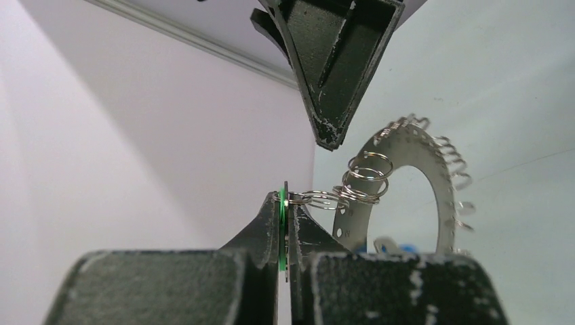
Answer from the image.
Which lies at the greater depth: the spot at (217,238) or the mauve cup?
no mauve cup visible
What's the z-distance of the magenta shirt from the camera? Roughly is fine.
magenta shirt not found
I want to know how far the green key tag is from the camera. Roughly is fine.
about 9 centimeters
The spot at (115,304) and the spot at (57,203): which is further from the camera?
the spot at (57,203)
